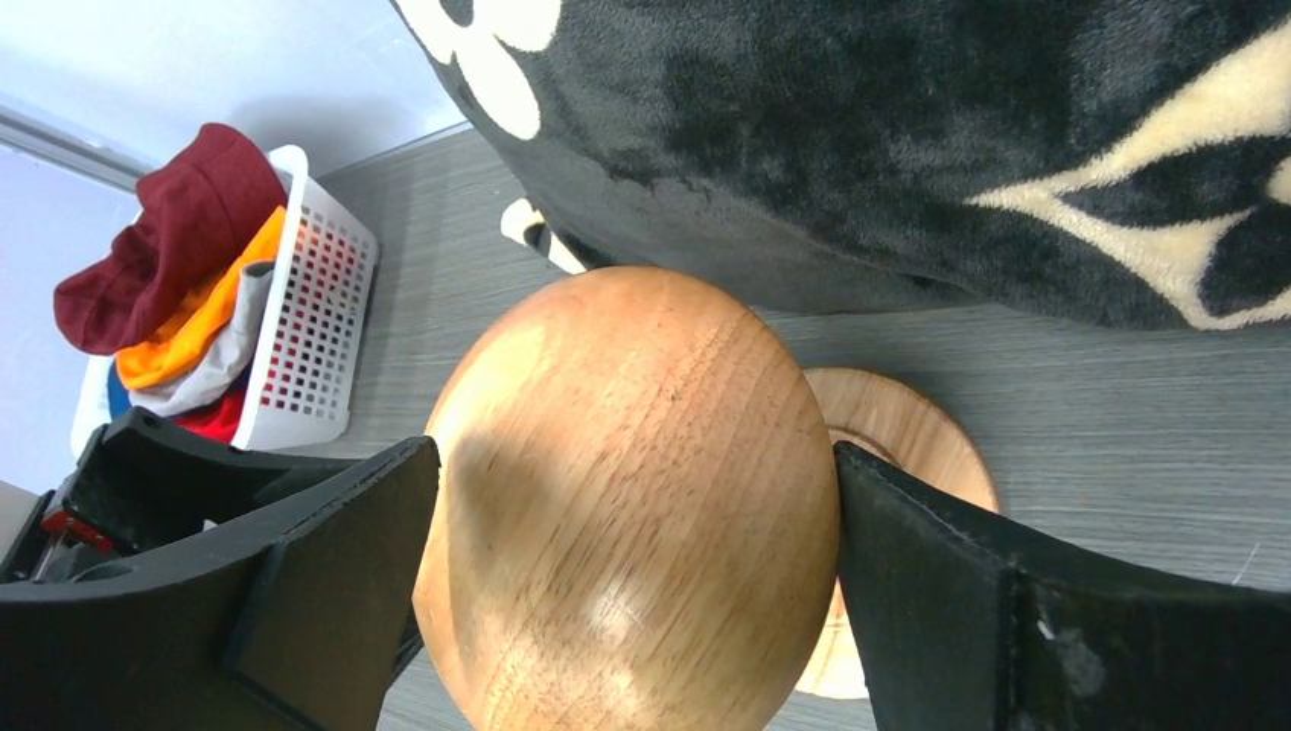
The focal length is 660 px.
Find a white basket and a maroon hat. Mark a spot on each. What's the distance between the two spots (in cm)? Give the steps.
White basket: at (315, 312), depth ≈ 53.7 cm
Maroon hat: at (212, 197), depth ≈ 52.3 cm
Offset in the image plane ≈ 12.0 cm
Depth offset = 53.7 - 52.3 = 1.4 cm
Distance = √(offset in the image plane² + depth offset²) = √(12.0² + 1.4²) = 12.1 cm
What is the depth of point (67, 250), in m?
0.717
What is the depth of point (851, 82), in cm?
18.2
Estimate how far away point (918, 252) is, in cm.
23.2
